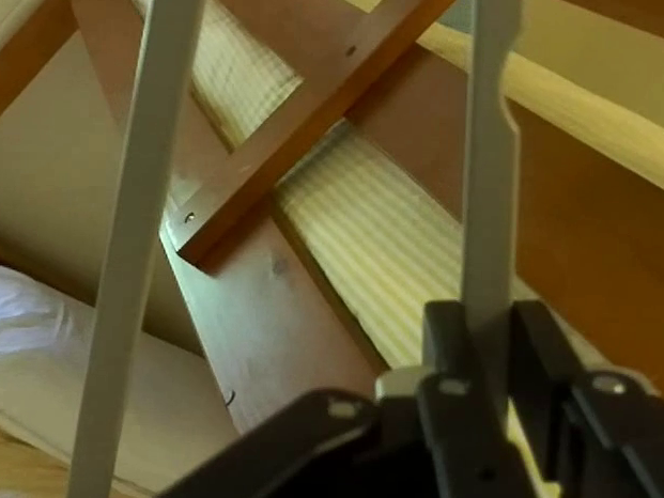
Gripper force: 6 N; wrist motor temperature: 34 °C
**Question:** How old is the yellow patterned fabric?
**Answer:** I can't tell from a photo.

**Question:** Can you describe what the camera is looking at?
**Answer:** The view is tilted and shows brown wooden boards with a shorter wooden piece fixed across them. Pale yellow patterned fabric shows between the boards, and there is whitish bedding at the lower left. Two light grey gripper fingers and dark gripper parts are in the foreground.

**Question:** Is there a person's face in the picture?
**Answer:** No, there isn't.

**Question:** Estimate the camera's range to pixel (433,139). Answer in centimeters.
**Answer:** 49.4

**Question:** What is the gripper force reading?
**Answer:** 6 N

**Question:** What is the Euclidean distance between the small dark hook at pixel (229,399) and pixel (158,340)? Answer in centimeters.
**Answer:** 127.8

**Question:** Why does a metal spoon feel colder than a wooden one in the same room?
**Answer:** Metal conducts heat away from your hand faster than wood does.

